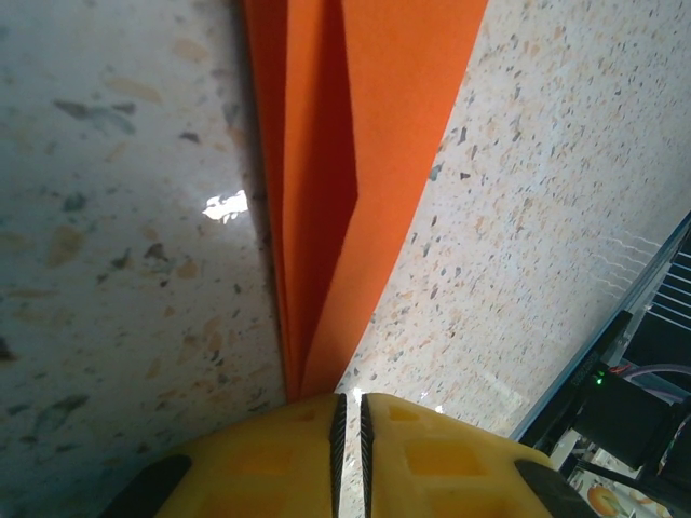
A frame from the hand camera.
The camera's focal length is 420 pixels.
the spot at pixel (648, 289) z-depth - 20 inches
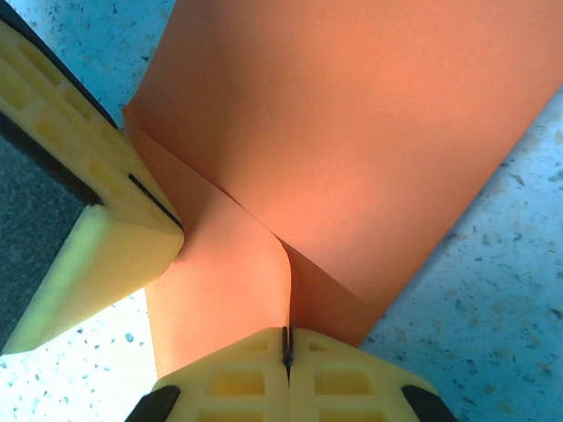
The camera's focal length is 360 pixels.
the spot at pixel (168, 210) z-depth - 4 inches
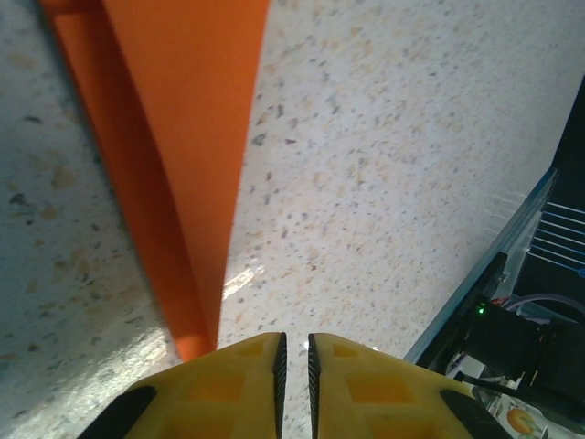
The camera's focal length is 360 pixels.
the spot at pixel (546, 111) z-depth - 13 inches
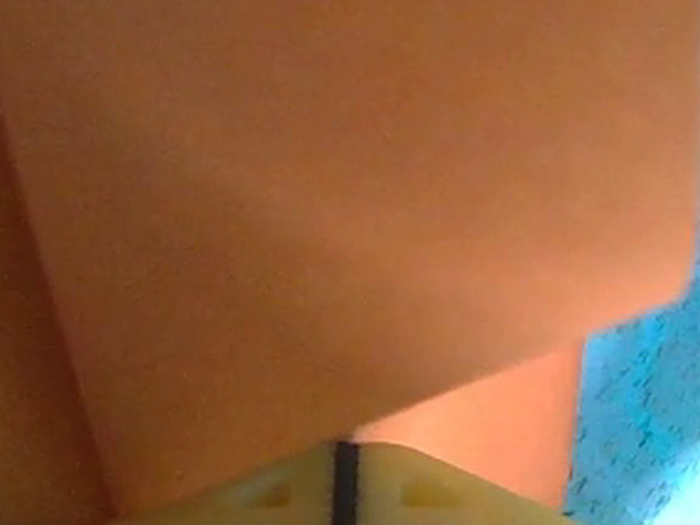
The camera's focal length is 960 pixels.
the spot at pixel (568, 445) z-depth - 5 inches
